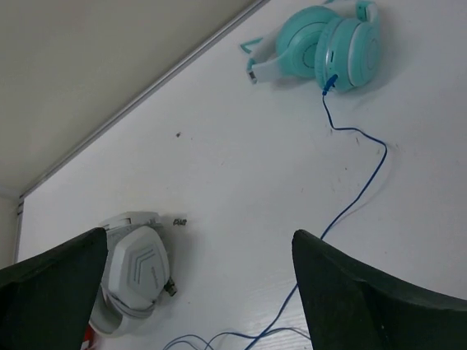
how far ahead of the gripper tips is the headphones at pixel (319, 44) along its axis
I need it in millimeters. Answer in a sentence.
In the gripper's forward direction, the gap from the tips to the headphones at pixel (319, 44) measures 287 mm.

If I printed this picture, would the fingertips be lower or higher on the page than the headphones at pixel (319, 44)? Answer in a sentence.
In the picture, the fingertips appear lower than the headphones at pixel (319, 44).

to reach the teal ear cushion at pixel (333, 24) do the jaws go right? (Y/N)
Y

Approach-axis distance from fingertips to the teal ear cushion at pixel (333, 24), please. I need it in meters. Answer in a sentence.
The forward distance from the fingertips along the gripper's pointing direction to the teal ear cushion at pixel (333, 24) is 0.303 m.

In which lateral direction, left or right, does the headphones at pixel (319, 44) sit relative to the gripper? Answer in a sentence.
Horizontally, the headphones at pixel (319, 44) is offset from the gripper to the right.

